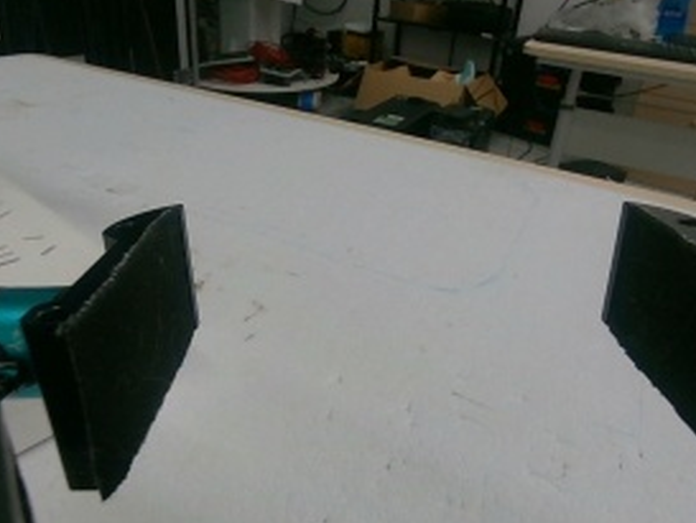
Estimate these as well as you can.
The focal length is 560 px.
How far does the spot at pixel [128, 496] lie from the point of view of this shot?
[A] 325 mm [B] 1355 mm [C] 663 mm [D] 159 mm
Answer: D
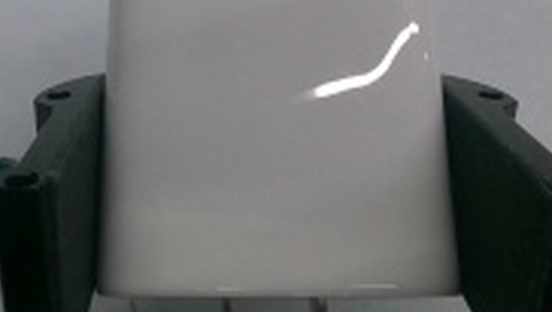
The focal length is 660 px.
How far does the spot at pixel [186, 183] lie from the point of view of this shot?
[A] 50 mm [B] 117 mm [C] 76 mm
Answer: C
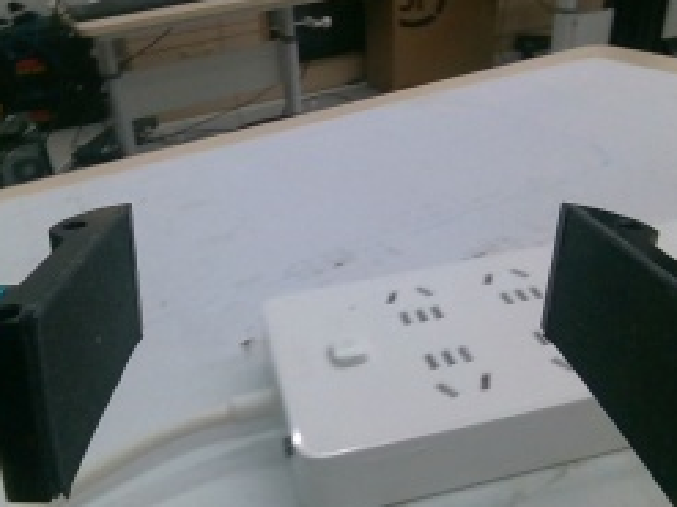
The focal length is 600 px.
How far does the spot at pixel [502, 426] lie from the point of view of this shot?
[A] 389 mm [B] 192 mm [C] 274 mm
Answer: B
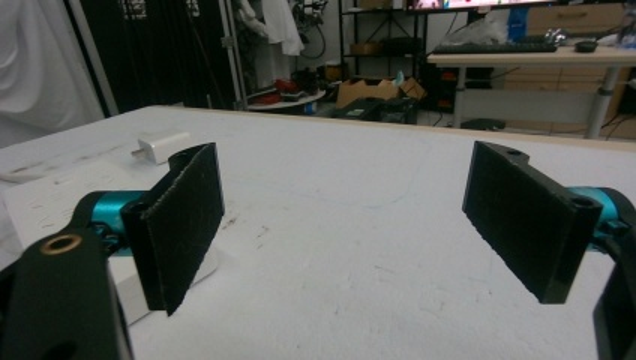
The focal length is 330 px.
How far does the spot at pixel [288, 269] lie from the point of view of this shot?
[A] 368 mm [B] 213 mm
Answer: B
